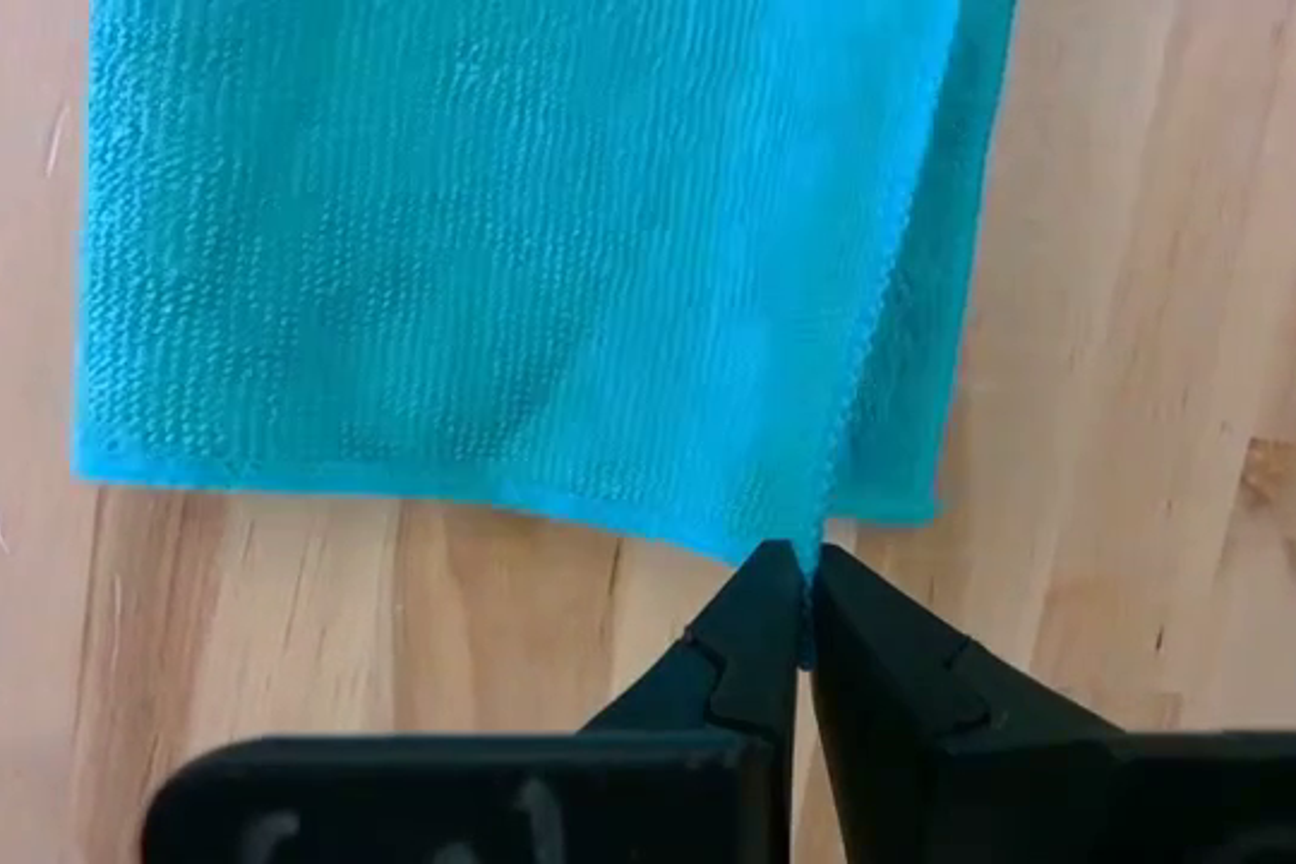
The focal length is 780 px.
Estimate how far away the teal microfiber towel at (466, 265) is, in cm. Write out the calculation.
True size ≈ 14.2 cm
Edge pixels: (84, 250), (964, 285)
Size in pixels = sqrt((964 - 84)^2 + (285 - 250)^2) = 881 px
Distance = focal length * true size / size in pixels = 780 * 14.2 / 881 = 12.6 cm
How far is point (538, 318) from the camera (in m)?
0.131
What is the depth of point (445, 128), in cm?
12.4
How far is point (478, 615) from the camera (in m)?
0.139
